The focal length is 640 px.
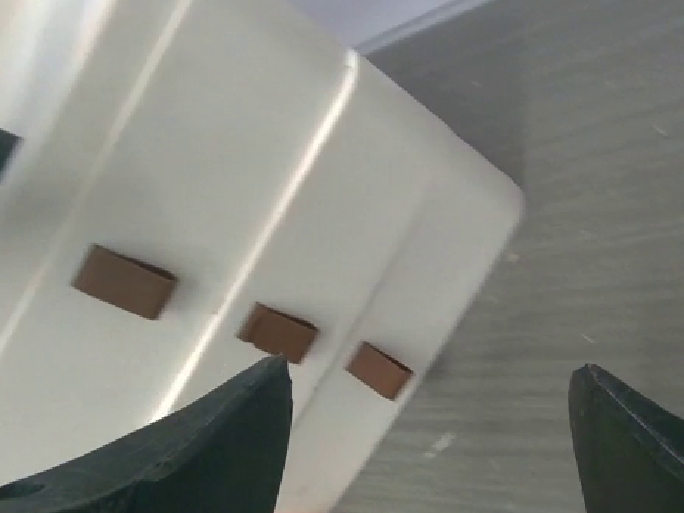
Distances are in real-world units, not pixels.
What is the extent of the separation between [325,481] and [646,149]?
10.94 inches

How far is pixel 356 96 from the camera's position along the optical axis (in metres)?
0.29

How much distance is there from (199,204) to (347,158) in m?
0.07

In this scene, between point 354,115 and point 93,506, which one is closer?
point 93,506

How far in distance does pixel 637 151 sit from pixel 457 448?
0.666ft

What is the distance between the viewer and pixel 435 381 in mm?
398

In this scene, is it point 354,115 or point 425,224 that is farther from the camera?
point 425,224

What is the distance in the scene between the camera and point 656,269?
31.5cm

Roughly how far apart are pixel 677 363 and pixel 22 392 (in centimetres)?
29.7

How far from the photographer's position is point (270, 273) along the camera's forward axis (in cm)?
31.0

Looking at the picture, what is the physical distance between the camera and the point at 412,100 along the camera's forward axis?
319 millimetres

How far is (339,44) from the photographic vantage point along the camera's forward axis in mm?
294

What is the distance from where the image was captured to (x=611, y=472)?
0.343ft

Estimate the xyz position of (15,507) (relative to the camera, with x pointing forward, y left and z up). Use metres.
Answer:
(0.068, 0.033, -0.026)

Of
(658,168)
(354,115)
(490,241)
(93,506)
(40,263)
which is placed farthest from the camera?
(490,241)

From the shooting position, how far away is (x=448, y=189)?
33.9 centimetres

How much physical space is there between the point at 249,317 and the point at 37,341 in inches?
3.44

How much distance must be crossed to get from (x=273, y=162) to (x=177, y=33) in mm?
64

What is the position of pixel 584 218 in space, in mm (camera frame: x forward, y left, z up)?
(358, -142, 22)

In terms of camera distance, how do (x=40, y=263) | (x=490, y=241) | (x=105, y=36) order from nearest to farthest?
(x=105, y=36) < (x=40, y=263) < (x=490, y=241)

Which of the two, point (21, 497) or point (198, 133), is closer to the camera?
point (21, 497)

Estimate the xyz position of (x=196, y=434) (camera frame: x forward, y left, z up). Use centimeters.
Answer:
(10.0, 2.2, -2.7)

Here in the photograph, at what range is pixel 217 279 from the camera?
0.985 ft
